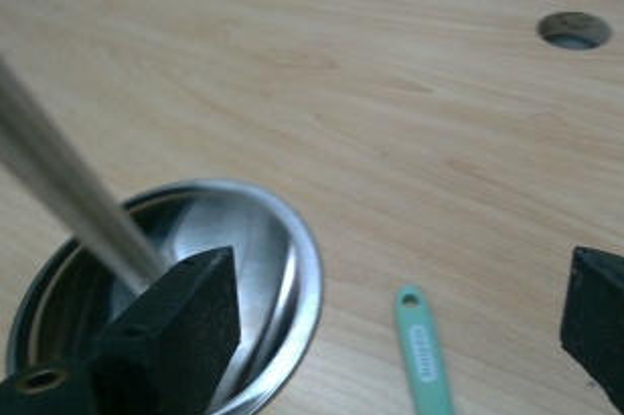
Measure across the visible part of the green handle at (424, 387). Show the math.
True size: about 1.4 cm
Edge pixels: (412, 390), (447, 382)
Apparent size = sqrt((447 - 412)^2 + (390 - 382)^2) = 36 px
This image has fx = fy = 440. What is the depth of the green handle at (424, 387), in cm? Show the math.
Distance = focal length * true size / apparent size = 440 * 1.4 / 36 = 17.1 cm
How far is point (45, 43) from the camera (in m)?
0.36
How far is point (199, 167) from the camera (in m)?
0.26
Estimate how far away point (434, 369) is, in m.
0.17
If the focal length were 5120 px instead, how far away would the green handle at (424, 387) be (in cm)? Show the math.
Distance = focal length * true size / apparent size = 5120 * 1.4 / 36 = 199.1 cm
